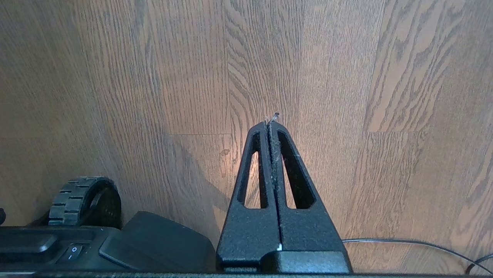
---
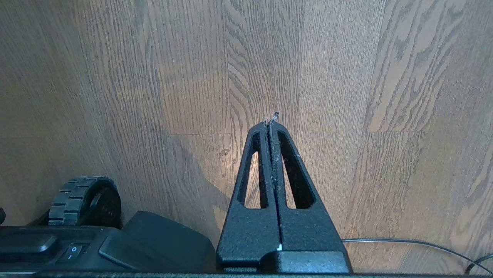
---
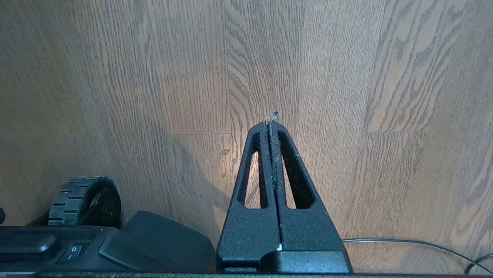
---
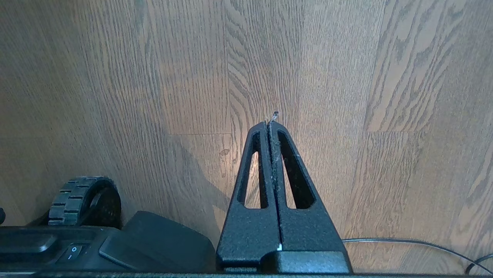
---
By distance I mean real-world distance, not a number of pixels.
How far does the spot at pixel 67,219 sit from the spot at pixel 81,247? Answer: Roughly 0.11 m
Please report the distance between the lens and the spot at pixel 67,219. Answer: Roughly 0.41 m
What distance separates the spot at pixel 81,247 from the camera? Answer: Roughly 0.34 m
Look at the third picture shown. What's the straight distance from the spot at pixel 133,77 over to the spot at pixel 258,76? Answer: Roughly 0.22 m
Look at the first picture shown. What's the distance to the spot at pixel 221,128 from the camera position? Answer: Roughly 0.47 m
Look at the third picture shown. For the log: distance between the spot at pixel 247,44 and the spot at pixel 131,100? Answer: Roughly 0.23 m
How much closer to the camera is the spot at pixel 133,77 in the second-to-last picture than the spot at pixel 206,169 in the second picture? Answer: 0.07 m
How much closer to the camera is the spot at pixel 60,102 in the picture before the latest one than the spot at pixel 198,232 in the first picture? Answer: 0.12 m
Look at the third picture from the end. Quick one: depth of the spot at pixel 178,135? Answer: Roughly 0.48 m
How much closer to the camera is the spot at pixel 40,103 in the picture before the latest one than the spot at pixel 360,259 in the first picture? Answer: 0.13 m
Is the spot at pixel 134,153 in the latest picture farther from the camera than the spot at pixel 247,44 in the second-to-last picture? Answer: Yes
